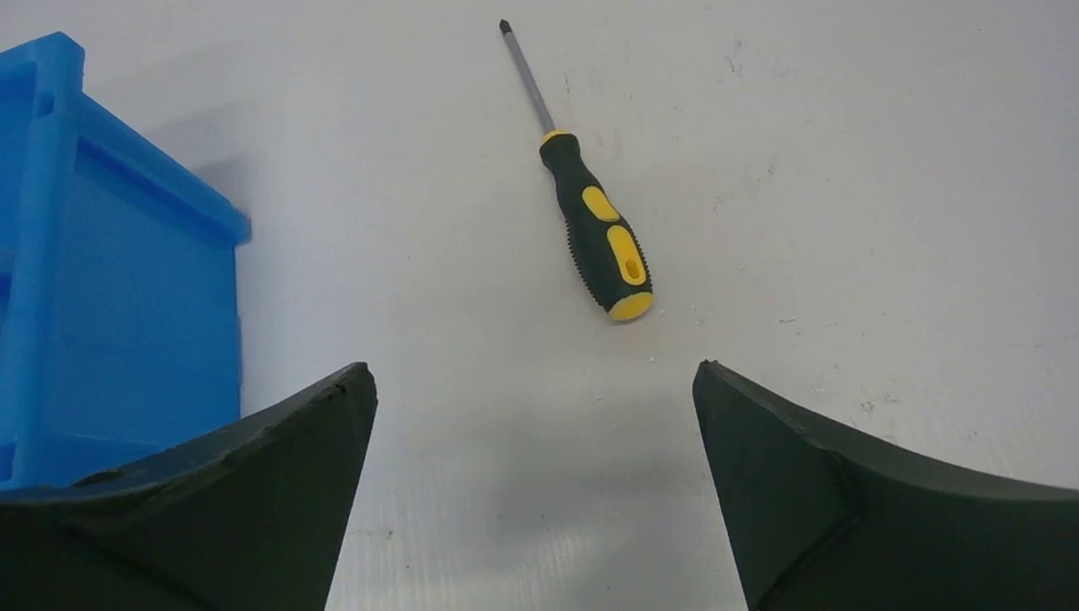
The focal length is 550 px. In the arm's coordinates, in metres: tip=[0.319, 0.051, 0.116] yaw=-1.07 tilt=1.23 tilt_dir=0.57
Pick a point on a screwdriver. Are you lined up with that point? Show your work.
Screwdriver: at (575, 185)
Going straight down, the gripper lands at: (580, 427)
Error right in the image ≈ 0.004 m
Error up in the image ≈ 0.105 m
Image right, in the arm's axes = (cos(yaw), sin(yaw)) = (cos(-1.07), sin(-1.07)) = (0.480, -0.877)
Image up, in the arm's axes = (-sin(yaw), cos(yaw)) = (0.877, 0.480)
Move = error right · image right + error up · image up = 0.004 · (0.480, -0.877) + 0.105 · (0.877, 0.480) = (0.094, 0.047) m
New position = tip + move = (0.319, 0.051) + (0.094, 0.047) = (0.413, 0.098) m
Distance to move = √(0.094² + 0.047²) = 0.105 m
Lined up (within 0.02 m)? 0.105 ≥ 0.02, so no
